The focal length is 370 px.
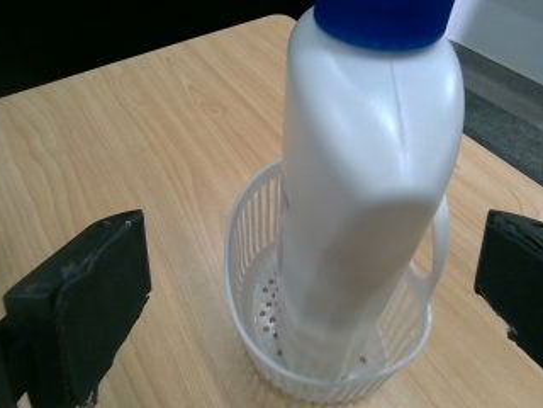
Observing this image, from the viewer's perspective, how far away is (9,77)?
88.8 centimetres

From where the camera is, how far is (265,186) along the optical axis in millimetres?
233

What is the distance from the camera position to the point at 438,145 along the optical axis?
3.45 inches

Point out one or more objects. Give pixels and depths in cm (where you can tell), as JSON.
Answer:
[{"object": "bottle", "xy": [370, 170], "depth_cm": 8.8}, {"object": "basket", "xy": [260, 357]}]

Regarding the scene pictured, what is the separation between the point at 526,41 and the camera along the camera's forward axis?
1.315m

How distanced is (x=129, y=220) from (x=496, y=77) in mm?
1707

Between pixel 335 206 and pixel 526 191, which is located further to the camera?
pixel 526 191

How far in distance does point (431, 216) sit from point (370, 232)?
17mm

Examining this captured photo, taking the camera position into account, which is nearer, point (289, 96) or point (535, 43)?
point (289, 96)

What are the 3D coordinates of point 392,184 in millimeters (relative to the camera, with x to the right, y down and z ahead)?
(29, -5, 87)

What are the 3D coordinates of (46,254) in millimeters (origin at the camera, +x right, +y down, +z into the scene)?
(-183, 41, 303)

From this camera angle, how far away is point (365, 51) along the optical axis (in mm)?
95

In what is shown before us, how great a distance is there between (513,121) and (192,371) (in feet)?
4.899

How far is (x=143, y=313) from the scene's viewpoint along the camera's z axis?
0.268 metres

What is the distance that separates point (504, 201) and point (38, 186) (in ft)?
1.414

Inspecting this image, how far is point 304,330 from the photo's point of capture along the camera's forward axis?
0.570 feet

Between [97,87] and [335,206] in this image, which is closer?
[335,206]

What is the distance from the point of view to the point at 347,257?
11.5 centimetres
